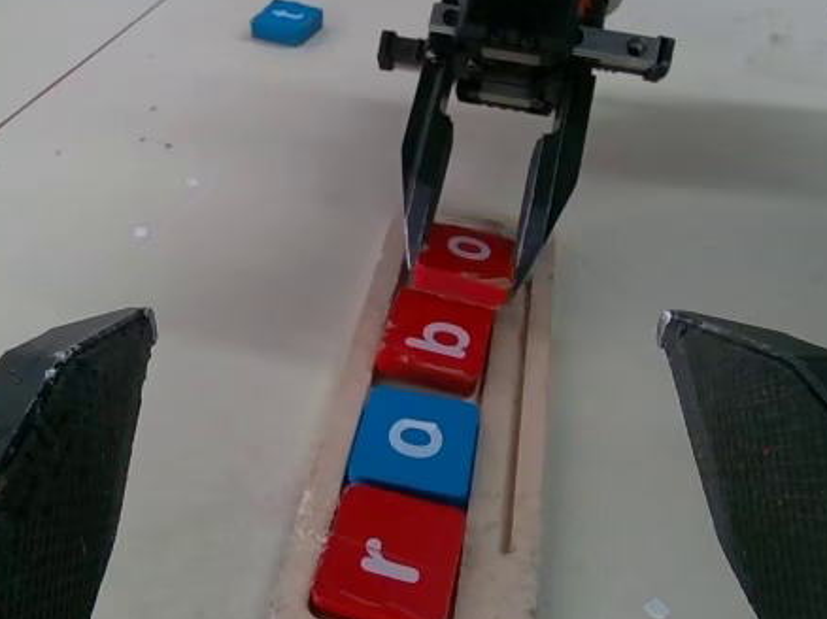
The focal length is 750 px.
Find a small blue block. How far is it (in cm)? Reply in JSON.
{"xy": [287, 23], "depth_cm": 38.3}
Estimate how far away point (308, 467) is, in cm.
19.5
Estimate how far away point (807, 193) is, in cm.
29.8
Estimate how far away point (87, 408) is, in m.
0.078
